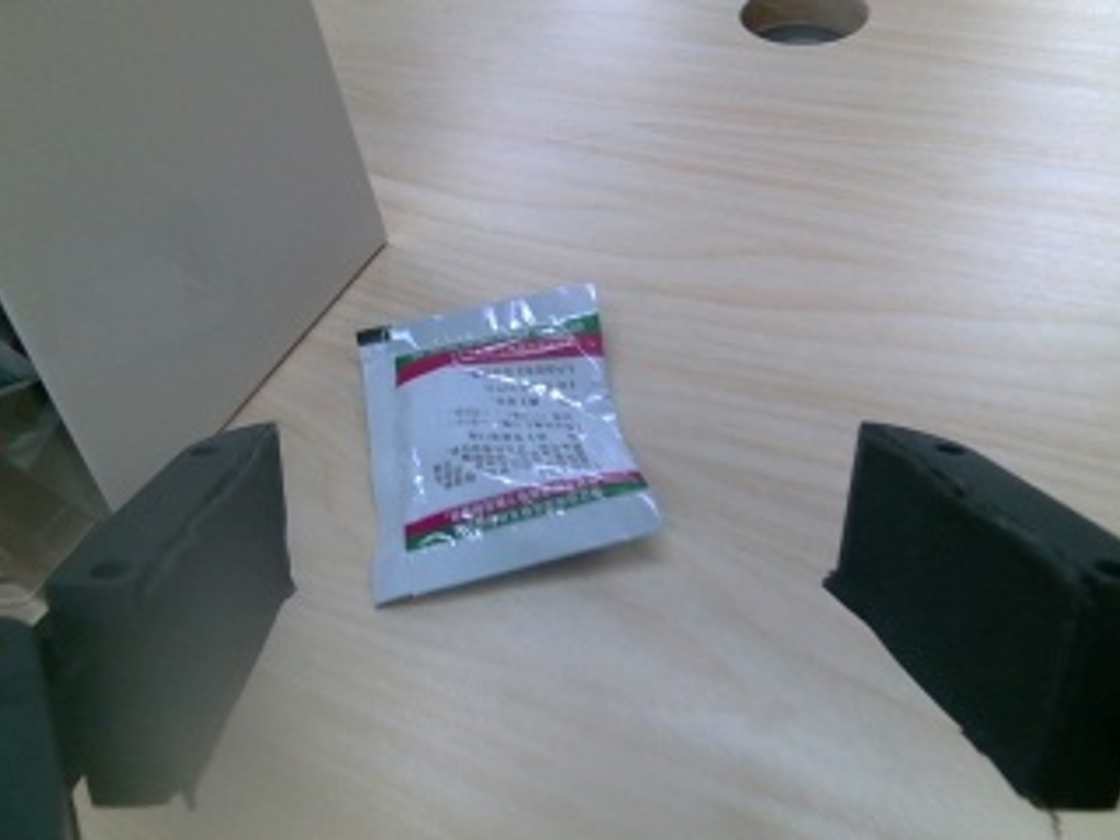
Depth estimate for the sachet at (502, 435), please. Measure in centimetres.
Close to 19.5 cm.
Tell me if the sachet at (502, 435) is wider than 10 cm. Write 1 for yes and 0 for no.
0
